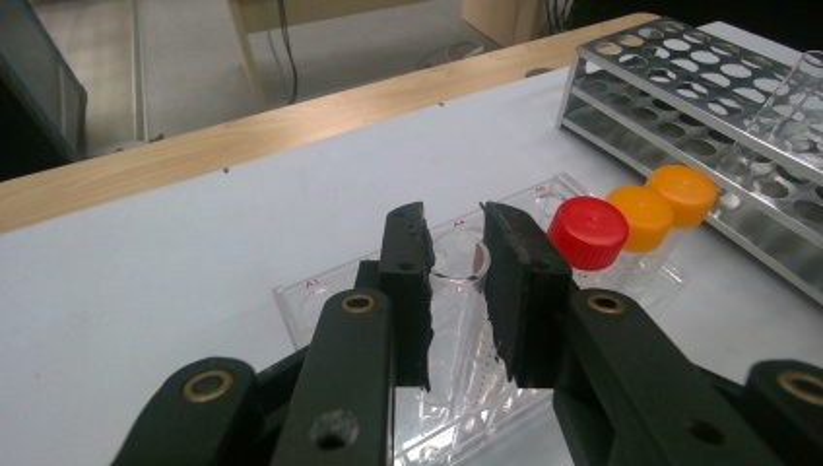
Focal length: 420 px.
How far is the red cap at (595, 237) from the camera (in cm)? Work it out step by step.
Actual size: about 1.9 cm
Endpoints: (555, 217), (619, 249)
Apparent size = sqrt((619 - 555)^2 + (249 - 217)^2) = 72 px
Distance from the camera = focal length * actual size / apparent size = 420 * 1.9 / 72 = 11.1 cm
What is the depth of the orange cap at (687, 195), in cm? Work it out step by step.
Actual size: about 2.1 cm
Endpoints: (667, 165), (703, 218)
Apparent size = sqrt((703 - 667)^2 + (218 - 165)^2) = 64 px
Distance from the camera = focal length * actual size / apparent size = 420 * 2.1 / 64 = 13.8 cm
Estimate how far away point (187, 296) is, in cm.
25.6
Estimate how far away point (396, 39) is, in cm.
210.2
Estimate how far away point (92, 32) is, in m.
2.244
